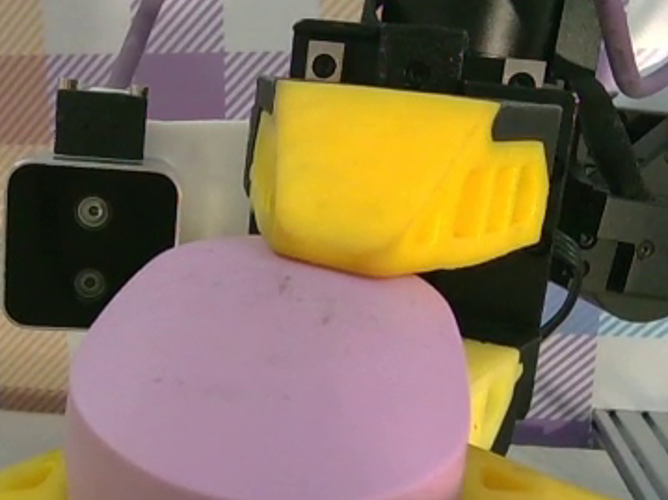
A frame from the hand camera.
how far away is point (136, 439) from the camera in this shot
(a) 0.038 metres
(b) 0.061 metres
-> b
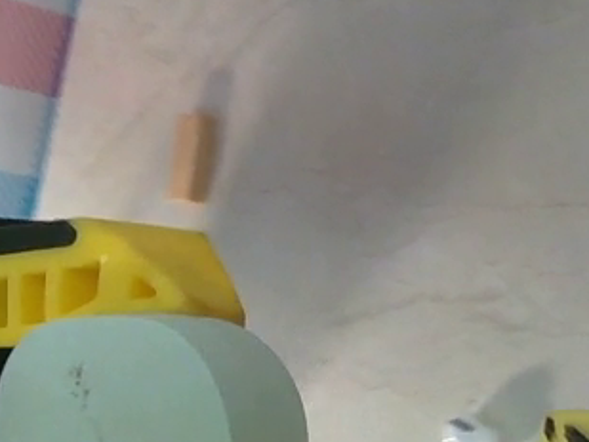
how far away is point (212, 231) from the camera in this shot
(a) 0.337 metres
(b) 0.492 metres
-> b
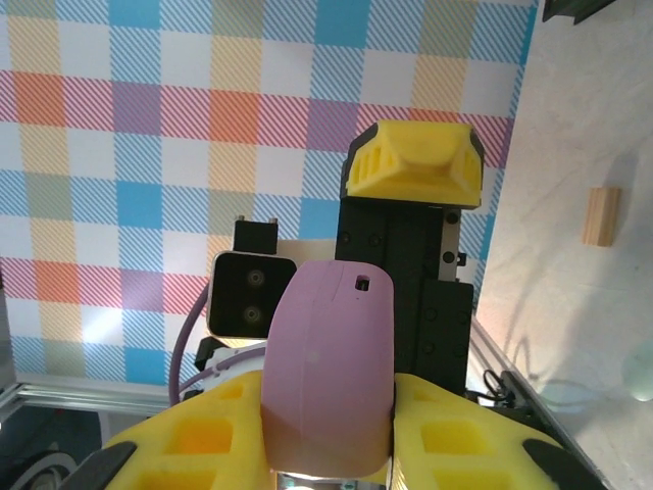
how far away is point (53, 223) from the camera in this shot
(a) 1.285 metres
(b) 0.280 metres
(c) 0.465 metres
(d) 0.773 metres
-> d
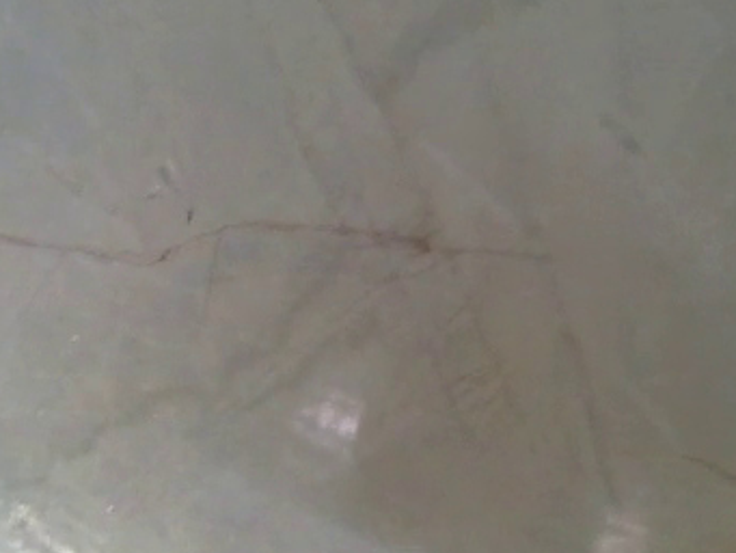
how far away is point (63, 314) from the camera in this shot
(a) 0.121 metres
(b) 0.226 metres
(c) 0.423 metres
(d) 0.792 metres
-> a
